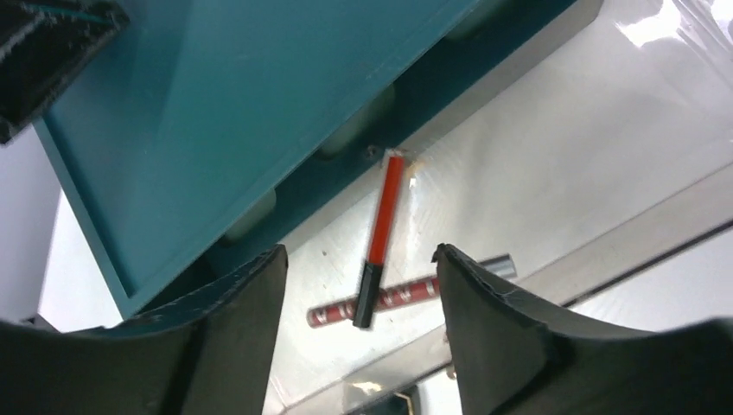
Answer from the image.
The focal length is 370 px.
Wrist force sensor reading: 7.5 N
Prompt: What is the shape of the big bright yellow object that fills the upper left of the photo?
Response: The big object there is teal, not yellow, and it has flat, straight-edged sides.

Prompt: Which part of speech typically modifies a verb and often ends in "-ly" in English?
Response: That part of speech is the adverb.

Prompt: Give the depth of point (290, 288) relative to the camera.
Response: around 37 cm

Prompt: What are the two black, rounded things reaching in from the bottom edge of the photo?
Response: The gripper's fingers

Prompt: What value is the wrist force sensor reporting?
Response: 7.5 N

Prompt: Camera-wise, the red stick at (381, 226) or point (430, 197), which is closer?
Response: the red stick at (381, 226)

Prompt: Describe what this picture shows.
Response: Two black gripper fingers reach toward two thin crossing sticks, both partly red, on a pale surface beside a large teal object.

